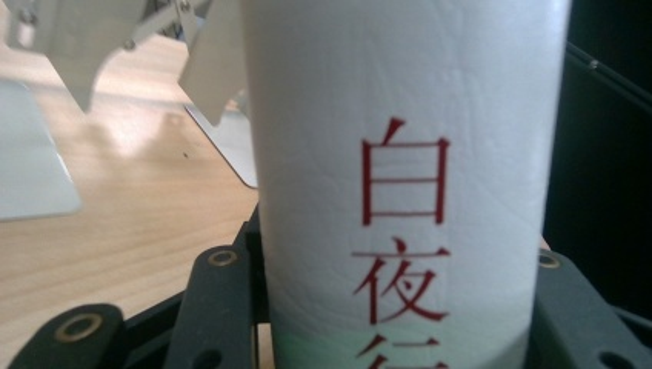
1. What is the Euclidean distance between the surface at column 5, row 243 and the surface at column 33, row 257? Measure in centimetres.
1.4 cm
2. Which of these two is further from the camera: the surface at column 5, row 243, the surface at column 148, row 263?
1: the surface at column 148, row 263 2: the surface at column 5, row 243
1
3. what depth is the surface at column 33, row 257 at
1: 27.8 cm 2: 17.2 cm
2
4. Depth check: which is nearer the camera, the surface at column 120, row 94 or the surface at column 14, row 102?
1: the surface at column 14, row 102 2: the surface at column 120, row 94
1
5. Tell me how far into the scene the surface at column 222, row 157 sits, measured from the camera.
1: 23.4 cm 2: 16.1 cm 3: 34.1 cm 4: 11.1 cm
3
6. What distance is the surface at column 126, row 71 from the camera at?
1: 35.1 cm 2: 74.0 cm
1
